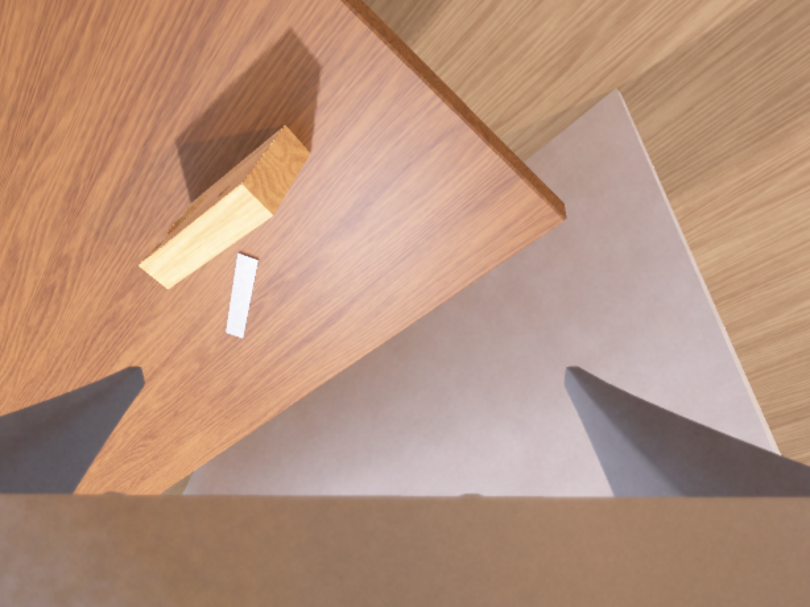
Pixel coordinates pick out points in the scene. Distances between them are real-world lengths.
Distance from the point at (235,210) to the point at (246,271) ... 18 centimetres
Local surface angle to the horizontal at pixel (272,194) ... 90°
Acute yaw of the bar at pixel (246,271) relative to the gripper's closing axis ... 71°
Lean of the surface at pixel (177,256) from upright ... 90°
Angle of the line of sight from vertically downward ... 44°
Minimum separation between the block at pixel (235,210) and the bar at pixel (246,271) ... 4 centimetres
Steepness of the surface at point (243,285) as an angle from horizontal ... 0°
